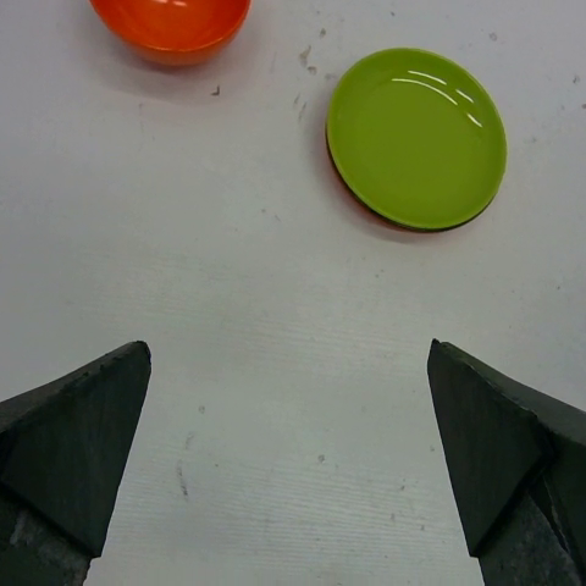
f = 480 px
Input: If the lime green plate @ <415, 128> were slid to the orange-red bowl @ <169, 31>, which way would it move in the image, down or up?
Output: Up
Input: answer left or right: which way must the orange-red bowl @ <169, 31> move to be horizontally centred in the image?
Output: Right
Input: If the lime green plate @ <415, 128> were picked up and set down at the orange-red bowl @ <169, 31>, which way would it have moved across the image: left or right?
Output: Left
